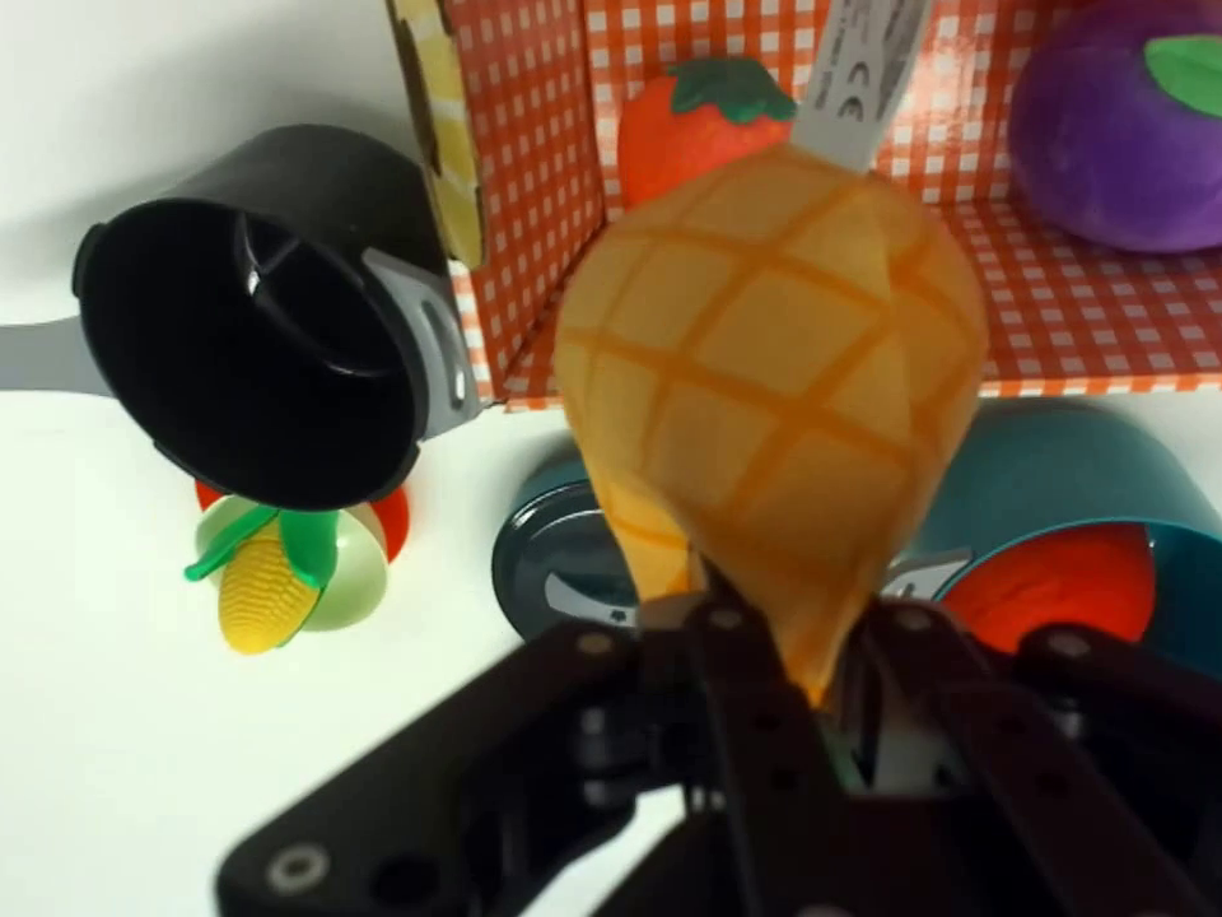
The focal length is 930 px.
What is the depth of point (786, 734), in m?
0.10
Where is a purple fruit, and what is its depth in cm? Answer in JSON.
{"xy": [1183, 127], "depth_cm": 23.8}
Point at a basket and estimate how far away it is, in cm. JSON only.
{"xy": [1183, 324], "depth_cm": 25.2}
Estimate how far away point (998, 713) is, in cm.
9.9
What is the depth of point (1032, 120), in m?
0.27
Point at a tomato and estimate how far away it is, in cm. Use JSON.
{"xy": [686, 147], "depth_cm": 27.5}
